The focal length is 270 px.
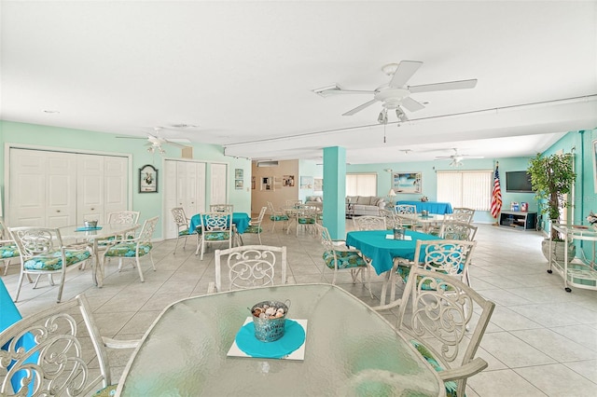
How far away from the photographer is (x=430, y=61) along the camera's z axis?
8.21 ft

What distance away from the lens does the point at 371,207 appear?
10859 millimetres

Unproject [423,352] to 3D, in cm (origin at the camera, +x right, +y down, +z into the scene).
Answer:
(65, 80, 140)

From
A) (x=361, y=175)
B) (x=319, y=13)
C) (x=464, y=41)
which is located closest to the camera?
(x=319, y=13)

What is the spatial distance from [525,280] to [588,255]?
4.99 ft

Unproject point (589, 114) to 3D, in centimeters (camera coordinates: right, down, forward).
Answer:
(373, -108, 346)

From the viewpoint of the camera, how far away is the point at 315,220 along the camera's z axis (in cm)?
689

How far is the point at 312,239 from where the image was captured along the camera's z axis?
668 centimetres

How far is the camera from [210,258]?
4816 mm

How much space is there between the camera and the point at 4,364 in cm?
86

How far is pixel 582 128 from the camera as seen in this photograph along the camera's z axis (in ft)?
12.7

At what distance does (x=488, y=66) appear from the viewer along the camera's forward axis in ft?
8.59

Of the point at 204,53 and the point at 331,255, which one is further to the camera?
the point at 331,255

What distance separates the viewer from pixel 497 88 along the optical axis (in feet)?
10.4

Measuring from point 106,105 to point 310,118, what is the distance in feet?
10.1

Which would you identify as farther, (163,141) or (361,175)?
(361,175)

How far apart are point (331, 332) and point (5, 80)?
4.31 meters

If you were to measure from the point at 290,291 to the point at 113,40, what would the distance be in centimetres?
242

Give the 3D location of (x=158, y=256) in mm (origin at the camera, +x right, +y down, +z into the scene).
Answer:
(-2623, 1089, 5023)

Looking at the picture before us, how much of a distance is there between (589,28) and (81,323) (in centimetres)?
496

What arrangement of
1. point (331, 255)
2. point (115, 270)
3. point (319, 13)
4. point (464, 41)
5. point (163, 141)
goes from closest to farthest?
1. point (319, 13)
2. point (464, 41)
3. point (331, 255)
4. point (115, 270)
5. point (163, 141)

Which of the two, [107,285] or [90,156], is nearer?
[107,285]

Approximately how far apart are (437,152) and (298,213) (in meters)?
4.95
